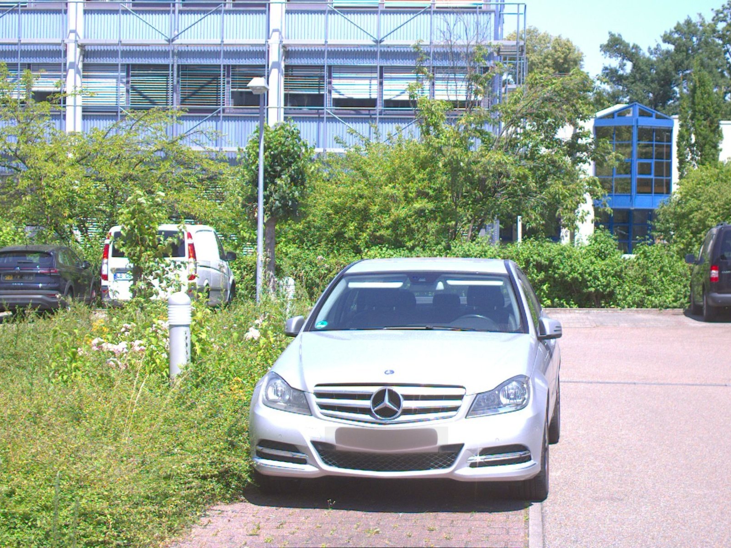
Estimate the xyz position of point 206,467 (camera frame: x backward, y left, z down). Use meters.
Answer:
(-8.65, 0.88, 1.06)

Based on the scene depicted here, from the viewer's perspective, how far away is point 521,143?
37.0 meters

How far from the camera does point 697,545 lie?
26.9 feet

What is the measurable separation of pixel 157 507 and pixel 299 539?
774mm

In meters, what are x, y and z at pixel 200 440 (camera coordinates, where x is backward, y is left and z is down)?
(-9.10, 0.95, 0.96)

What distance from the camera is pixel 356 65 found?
45572 millimetres

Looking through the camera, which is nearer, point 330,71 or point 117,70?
point 117,70

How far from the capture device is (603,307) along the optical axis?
33.7 m

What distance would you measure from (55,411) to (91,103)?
37.8 metres

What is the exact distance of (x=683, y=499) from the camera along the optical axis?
31.5 feet

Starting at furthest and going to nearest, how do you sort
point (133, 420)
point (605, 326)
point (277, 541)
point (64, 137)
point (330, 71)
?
point (330, 71) > point (64, 137) > point (605, 326) > point (133, 420) > point (277, 541)

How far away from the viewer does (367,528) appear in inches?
338

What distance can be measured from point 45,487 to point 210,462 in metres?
1.75

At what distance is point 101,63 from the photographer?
1830 inches

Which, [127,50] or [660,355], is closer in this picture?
[660,355]

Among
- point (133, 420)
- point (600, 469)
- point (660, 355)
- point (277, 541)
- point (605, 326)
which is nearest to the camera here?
point (277, 541)

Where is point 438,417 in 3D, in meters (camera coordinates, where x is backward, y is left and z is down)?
(-8.89, -0.41, 0.81)

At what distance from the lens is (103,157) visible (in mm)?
37868

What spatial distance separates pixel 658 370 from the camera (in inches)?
777

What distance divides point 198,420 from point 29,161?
29.1 metres

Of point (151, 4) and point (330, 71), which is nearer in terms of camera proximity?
point (151, 4)

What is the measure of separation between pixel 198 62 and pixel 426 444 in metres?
38.3

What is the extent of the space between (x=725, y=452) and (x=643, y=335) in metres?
14.5
